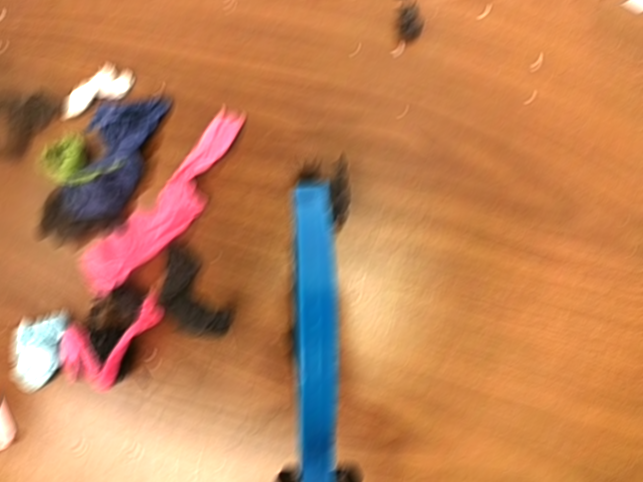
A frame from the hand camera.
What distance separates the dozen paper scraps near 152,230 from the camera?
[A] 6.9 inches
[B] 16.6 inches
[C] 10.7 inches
C

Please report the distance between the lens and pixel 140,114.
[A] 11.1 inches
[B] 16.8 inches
A

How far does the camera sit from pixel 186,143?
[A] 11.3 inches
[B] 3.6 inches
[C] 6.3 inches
A

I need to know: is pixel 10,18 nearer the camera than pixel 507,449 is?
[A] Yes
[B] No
B

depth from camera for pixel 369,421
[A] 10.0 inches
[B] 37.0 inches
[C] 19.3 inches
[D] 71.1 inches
A

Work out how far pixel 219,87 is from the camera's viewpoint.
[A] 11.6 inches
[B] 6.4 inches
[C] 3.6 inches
A

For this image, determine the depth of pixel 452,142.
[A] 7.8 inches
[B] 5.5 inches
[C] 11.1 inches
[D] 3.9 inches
C

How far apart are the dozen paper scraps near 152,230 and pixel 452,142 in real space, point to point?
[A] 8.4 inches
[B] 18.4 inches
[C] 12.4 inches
A

